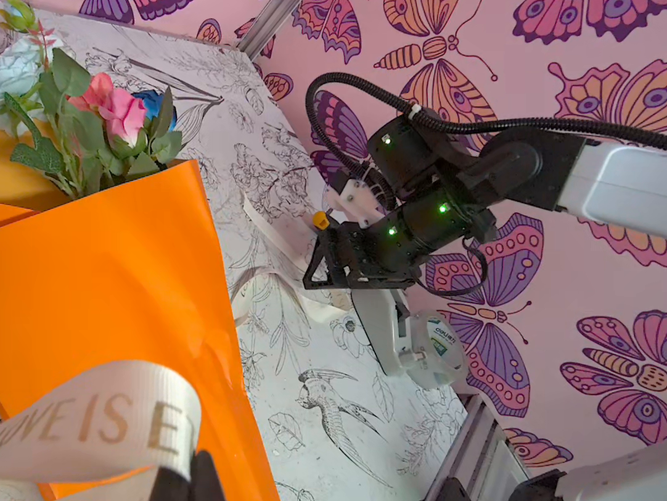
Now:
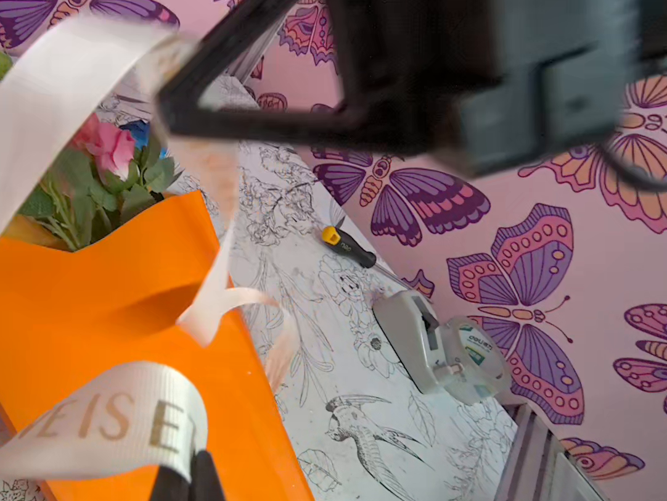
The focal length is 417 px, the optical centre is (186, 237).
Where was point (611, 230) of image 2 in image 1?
[578, 245]
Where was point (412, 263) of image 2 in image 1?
hidden
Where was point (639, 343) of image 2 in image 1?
[585, 350]
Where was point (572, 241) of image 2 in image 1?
[541, 251]
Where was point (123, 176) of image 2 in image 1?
[131, 143]
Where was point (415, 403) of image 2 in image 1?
[379, 383]
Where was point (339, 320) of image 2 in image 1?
[320, 301]
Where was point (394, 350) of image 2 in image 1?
[366, 333]
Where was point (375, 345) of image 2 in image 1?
[349, 327]
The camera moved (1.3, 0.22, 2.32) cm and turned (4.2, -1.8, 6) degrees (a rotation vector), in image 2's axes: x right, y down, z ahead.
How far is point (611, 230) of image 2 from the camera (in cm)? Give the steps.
In image 1: (578, 245)
Lens distortion: small
Without the rotation = (578, 245) rotated by (-4.2, 1.8, -6) degrees = (604, 233)
Shift in x = 604 - 611 = -7 px, too small to triangulate
Depth ≈ 53.2 cm
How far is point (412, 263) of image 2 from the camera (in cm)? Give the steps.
In image 1: hidden, so can't triangulate
Depth ≈ 71.1 cm
